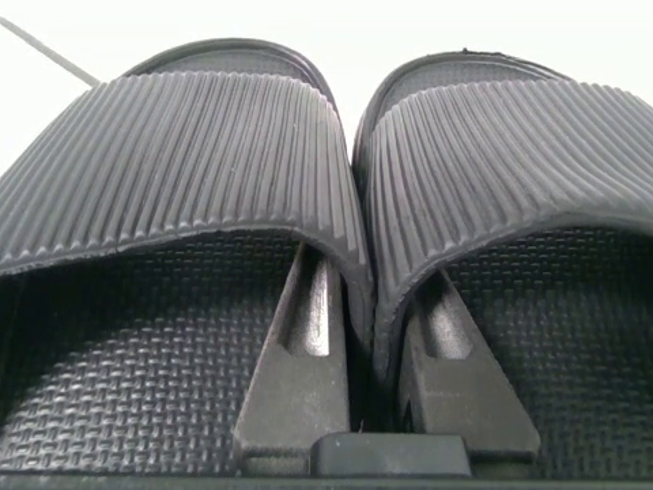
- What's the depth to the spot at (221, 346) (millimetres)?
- It's roughly 95 mm from the lens.
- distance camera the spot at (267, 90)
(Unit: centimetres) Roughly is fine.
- The spot at (267, 90) sits about 9 cm away.
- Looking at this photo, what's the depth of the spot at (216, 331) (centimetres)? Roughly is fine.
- Maybe 10 cm.
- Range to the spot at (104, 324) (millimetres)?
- Its depth is about 98 mm.
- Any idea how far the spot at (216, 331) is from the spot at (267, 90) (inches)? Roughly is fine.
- My estimate is 2 in.
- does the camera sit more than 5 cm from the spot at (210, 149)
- yes
